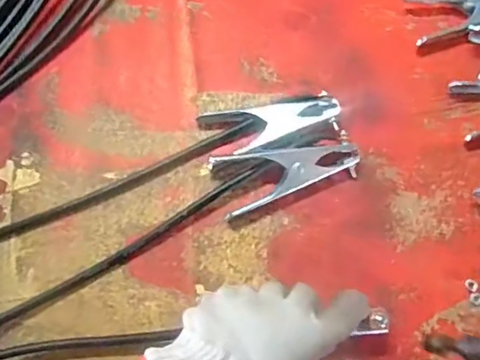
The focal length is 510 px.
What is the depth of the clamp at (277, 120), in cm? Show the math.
Edge pixels: (199, 125), (338, 100)
Actual size ~ 13.8 cm
Apparent size = sqrt((338 - 199)**2 + (125 - 100)**2) = 141 px
Depth = focal length * actual size / apparent size = 510 * 13.8 / 141 = 49.9 cm
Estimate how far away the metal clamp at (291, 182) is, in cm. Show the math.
Edge pixels: (209, 163), (359, 155)
Actual size ~ 14.2 cm
Apparent size = sqrt((359 - 209)**2 + (163 - 155)**2) = 150 px
Depth = focal length * actual size / apparent size = 510 * 14.2 / 150 = 48.3 cm
